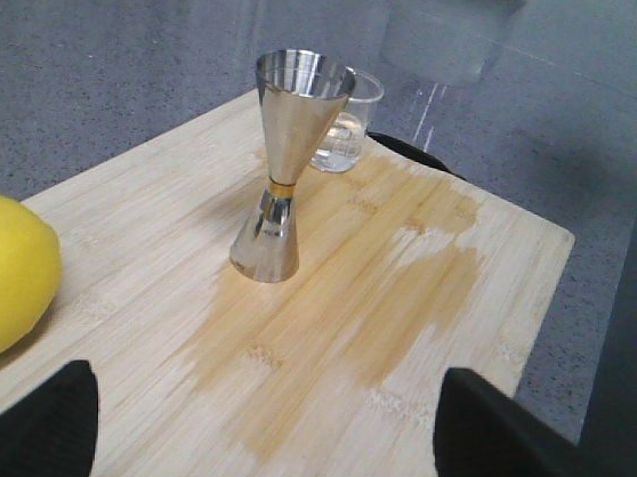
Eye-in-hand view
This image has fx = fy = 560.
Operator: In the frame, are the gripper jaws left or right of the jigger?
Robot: left
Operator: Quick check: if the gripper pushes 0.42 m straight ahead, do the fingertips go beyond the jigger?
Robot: yes
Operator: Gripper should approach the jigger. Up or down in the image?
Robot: up
